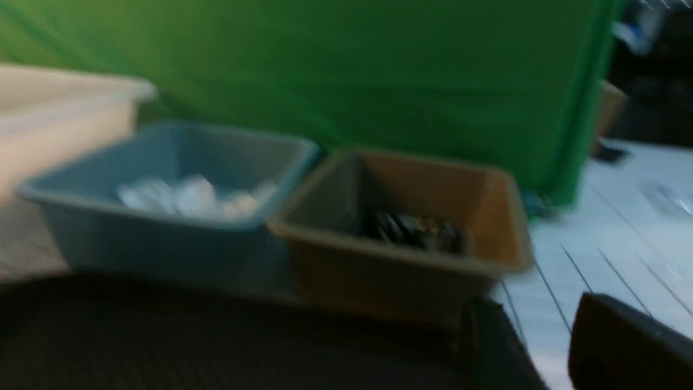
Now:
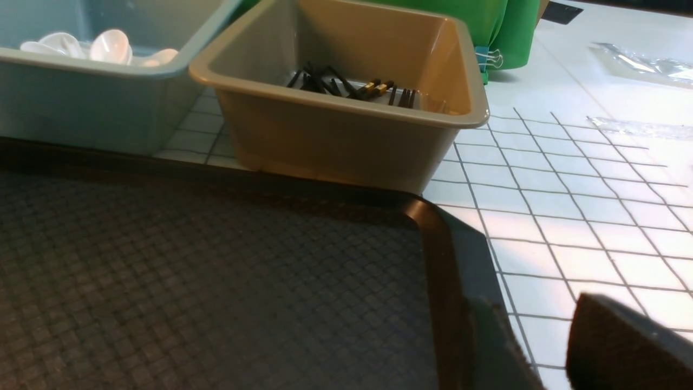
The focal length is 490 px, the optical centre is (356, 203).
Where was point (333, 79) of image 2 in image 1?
[389, 220]
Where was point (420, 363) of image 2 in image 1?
out of view
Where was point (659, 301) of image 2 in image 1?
out of view
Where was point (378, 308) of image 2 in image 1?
out of view
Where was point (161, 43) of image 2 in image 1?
[237, 184]
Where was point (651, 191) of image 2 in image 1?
out of view
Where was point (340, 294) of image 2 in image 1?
out of view
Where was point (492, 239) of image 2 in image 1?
hidden
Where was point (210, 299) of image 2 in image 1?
out of view
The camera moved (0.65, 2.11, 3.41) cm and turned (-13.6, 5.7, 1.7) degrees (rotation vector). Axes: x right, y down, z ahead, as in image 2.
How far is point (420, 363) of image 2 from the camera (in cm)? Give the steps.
In image 1: out of view, so can't triangulate
Depth ≈ 27.4 cm
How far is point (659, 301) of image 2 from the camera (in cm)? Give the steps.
In image 1: out of view, so can't triangulate
Depth ≈ 36.0 cm
